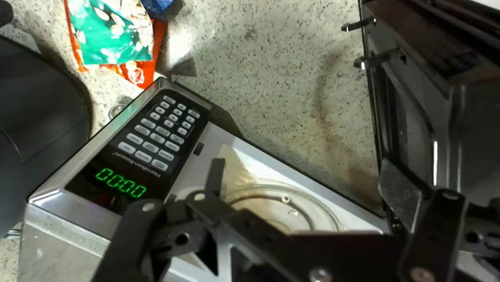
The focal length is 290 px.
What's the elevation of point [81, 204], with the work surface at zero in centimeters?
26.7cm.
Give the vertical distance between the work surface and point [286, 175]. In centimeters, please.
4.4cm.
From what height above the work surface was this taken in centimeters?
41.3cm.
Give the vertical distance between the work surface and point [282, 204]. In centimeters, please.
4.7cm.
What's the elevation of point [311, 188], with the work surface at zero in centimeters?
4.3cm.
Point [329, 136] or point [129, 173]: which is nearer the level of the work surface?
Point [329, 136].
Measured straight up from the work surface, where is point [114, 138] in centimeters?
18.6cm.
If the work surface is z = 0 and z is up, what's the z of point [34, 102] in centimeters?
9.2cm.
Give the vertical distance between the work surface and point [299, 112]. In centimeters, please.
0.0cm.
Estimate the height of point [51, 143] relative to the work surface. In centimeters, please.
10.2cm.
